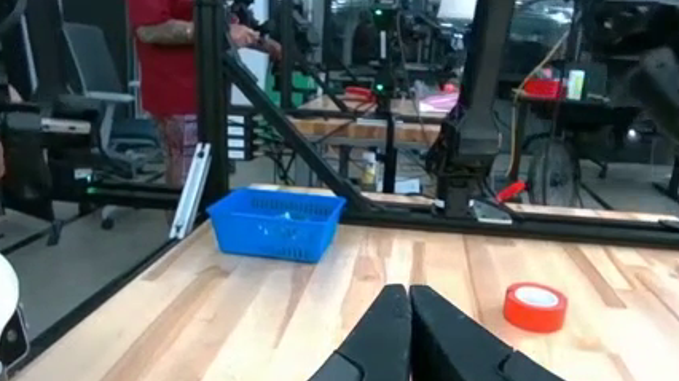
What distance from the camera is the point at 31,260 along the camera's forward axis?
9.144 ft

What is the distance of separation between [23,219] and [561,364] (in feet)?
11.984

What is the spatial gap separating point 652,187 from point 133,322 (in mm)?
4162

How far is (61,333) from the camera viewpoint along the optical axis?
45.5cm

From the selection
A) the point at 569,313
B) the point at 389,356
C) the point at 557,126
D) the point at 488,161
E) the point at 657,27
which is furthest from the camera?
the point at 557,126

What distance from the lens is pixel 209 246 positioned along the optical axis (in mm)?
677

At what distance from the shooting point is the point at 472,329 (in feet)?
0.263

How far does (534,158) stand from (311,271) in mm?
3241

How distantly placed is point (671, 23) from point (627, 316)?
0.963 feet

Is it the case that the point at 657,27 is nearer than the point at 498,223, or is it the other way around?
the point at 657,27

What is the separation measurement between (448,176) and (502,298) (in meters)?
0.244

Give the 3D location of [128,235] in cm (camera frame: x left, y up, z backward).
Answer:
(126.9, -27.5, -318.4)

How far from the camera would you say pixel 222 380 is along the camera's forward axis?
1.318 feet

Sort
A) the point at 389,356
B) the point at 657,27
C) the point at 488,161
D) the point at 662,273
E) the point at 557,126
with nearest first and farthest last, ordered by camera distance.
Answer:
the point at 389,356 → the point at 657,27 → the point at 662,273 → the point at 488,161 → the point at 557,126

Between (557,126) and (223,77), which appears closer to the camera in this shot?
(223,77)

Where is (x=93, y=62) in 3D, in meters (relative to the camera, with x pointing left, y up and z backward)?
(1.494, 0.770, -3.295)

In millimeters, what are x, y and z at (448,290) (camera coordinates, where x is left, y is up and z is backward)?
(-122, -112, -563)

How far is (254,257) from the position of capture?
2.100ft

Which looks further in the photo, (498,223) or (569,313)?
(498,223)

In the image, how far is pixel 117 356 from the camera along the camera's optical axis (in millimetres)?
427

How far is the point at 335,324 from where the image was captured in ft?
1.602

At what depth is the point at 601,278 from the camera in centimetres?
60.5

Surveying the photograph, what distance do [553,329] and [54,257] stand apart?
290.8 centimetres
